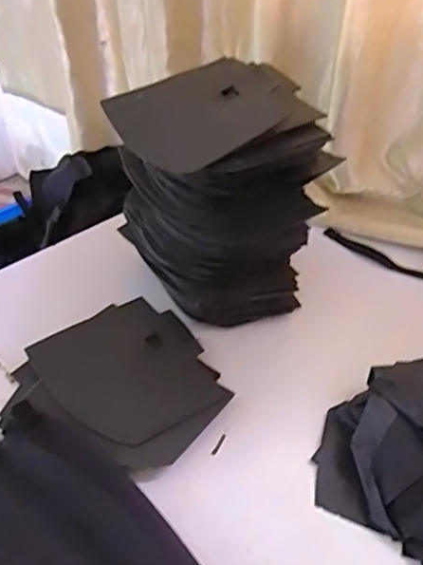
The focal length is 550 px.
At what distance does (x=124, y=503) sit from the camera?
1.935ft

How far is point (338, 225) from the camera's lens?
3.155ft

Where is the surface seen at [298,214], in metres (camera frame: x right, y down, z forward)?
(0.112, -0.087, 0.702)

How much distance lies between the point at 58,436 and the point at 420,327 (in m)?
0.521

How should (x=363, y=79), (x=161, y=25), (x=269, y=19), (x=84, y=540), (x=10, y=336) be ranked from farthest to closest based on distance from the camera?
(x=161, y=25), (x=269, y=19), (x=363, y=79), (x=10, y=336), (x=84, y=540)

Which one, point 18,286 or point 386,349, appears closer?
point 386,349

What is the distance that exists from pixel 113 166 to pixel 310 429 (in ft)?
2.803

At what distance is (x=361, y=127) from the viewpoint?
94.7 centimetres

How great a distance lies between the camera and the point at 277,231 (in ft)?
2.332

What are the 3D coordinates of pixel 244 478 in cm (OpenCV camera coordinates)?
(3.8, 22.6, 61.9)

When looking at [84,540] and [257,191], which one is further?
[257,191]

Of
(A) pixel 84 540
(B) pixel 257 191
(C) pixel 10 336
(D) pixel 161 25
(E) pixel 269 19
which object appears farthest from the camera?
(D) pixel 161 25

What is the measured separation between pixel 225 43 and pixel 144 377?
0.746 m

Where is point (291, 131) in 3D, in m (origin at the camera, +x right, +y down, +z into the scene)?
(0.089, -0.166, 0.607)

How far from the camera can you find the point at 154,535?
56.1cm

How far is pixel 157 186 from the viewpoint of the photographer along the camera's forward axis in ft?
2.529

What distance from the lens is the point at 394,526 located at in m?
0.561

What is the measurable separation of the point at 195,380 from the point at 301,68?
0.630 m

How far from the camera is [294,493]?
0.607 meters

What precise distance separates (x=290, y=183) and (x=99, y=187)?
2.335ft

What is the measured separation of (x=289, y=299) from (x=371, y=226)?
254 mm

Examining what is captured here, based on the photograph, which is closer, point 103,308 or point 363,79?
point 103,308

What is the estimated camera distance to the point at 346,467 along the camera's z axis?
0.624m
